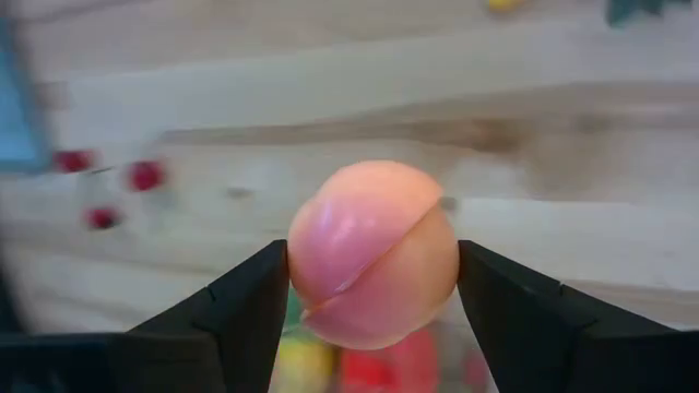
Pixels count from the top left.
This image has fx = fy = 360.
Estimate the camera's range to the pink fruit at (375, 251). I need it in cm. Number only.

8.7

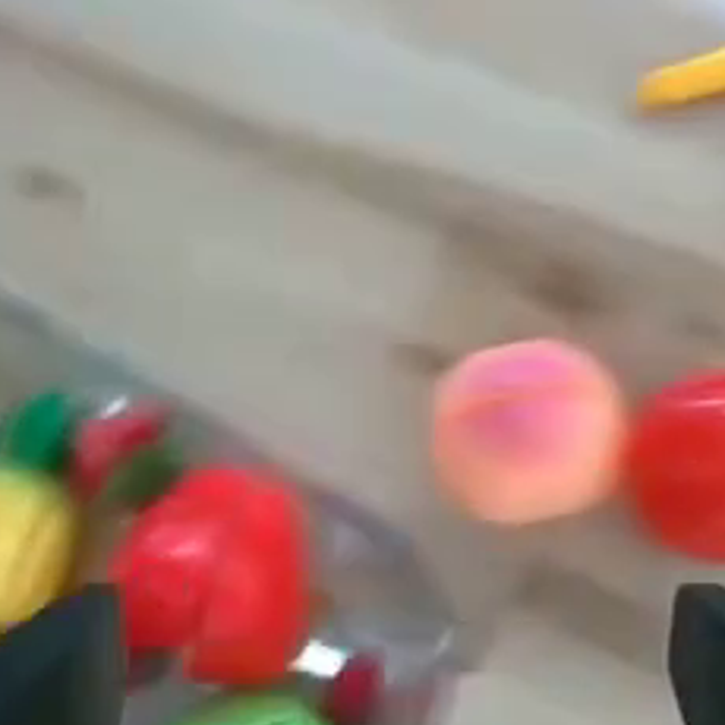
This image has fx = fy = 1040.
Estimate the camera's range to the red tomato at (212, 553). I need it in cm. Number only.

27.8

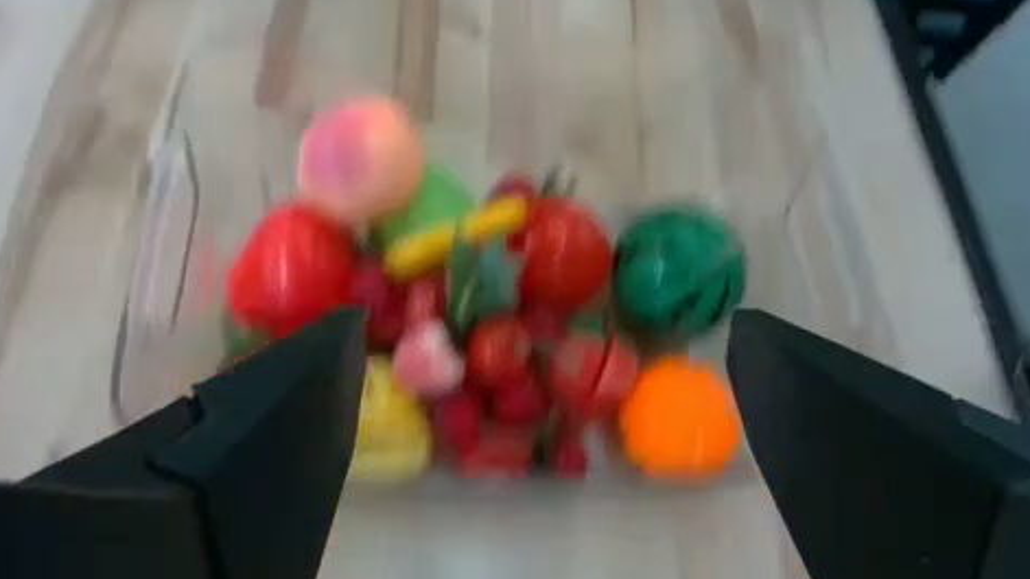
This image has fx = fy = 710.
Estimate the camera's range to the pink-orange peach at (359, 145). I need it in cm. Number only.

28.0

